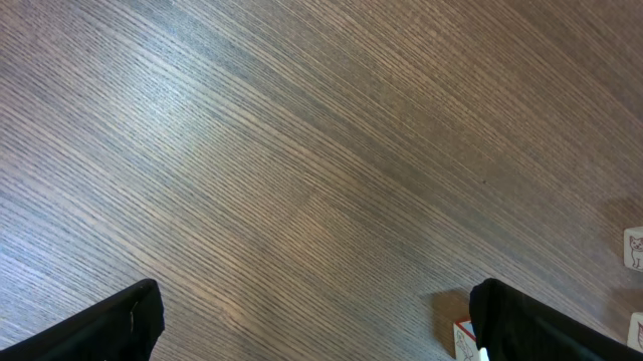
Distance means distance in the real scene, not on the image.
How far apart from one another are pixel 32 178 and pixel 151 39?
103 mm

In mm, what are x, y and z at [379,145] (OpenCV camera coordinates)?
(36, -23, 209)

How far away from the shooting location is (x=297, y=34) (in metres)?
0.197

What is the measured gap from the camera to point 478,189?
0.221 meters

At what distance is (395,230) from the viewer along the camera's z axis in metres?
0.214

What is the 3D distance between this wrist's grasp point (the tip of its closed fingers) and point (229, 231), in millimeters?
118

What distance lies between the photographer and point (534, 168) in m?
0.227

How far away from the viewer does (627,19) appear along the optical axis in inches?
9.01

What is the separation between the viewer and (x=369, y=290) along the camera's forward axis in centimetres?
21.5

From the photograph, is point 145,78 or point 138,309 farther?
point 145,78

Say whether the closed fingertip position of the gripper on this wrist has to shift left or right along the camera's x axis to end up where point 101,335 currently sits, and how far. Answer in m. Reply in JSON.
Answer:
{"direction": "left", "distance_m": 0.047}

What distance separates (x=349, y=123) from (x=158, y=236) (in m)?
0.134

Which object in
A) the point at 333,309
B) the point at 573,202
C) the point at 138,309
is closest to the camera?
the point at 138,309

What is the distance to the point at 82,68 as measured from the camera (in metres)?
0.181

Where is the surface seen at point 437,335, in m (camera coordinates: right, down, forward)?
(0.079, 0.107, 0.224)

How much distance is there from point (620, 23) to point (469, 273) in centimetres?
20.6

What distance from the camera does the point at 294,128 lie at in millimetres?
201

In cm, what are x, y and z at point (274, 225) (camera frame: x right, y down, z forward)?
(-3.0, 2.7, 20.3)

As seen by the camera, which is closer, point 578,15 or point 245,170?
point 245,170

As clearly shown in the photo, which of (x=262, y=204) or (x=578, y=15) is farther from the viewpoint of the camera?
(x=578, y=15)

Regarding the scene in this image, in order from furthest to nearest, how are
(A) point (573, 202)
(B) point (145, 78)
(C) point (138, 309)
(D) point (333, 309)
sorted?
(A) point (573, 202) > (D) point (333, 309) > (B) point (145, 78) > (C) point (138, 309)

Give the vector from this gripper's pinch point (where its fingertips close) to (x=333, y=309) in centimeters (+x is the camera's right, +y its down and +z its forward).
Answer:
(0.7, 5.0, 11.7)

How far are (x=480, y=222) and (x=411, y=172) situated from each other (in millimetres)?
61

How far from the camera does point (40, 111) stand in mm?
179

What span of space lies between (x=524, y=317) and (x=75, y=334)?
3.76 inches

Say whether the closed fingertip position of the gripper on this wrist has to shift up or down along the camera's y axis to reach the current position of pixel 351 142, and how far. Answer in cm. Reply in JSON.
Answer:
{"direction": "up", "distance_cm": 5.8}

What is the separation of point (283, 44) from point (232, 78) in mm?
37
